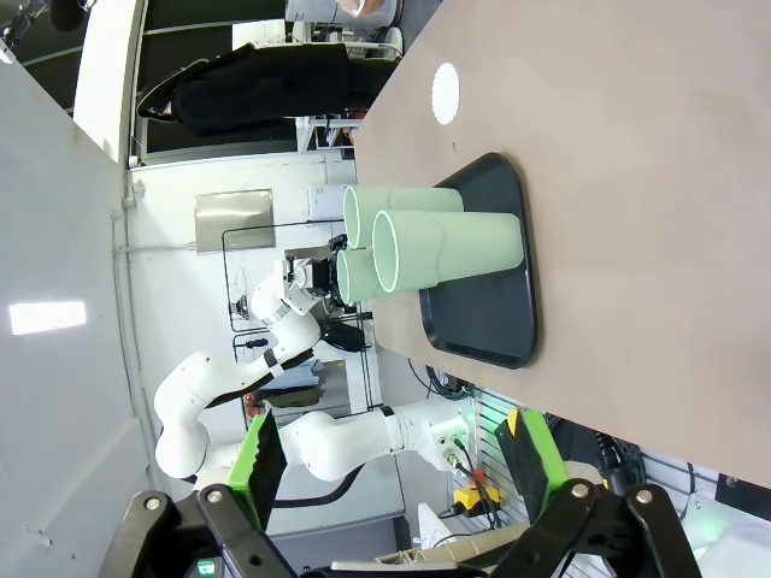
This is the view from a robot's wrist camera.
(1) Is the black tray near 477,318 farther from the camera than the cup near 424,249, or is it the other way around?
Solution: the black tray
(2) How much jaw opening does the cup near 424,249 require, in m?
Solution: 0.071 m
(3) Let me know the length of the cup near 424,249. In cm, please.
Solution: 16.9 cm
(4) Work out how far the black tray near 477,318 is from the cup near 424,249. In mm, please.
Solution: 218 mm
